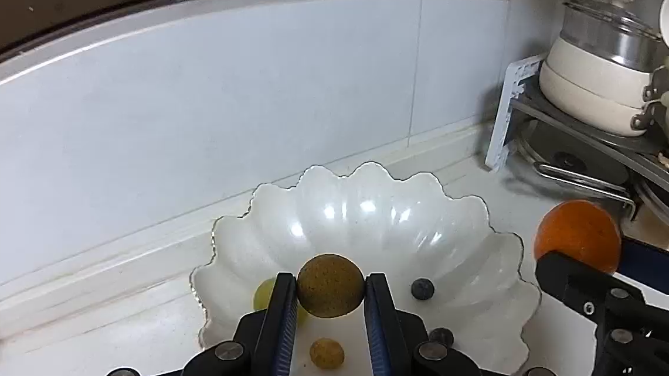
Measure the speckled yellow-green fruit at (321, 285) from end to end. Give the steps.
Physical size ≈ 2.2 cm
Endpoints: (297, 285), (363, 285)
Apparent size = 363 − 297 = 66 px
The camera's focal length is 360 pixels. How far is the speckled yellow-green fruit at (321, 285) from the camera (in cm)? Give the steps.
Distance from the camera = focal length × physical size ÷ apparent size = 360 × 2.2 ÷ 66 = 12.0 cm
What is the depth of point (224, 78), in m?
0.289
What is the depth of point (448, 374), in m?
0.069
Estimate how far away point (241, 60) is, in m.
0.288
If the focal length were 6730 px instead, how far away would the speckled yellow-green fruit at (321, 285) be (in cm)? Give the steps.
Distance from the camera = focal length × physical size ÷ apparent size = 6730 × 2.2 ÷ 66 = 224.3 cm
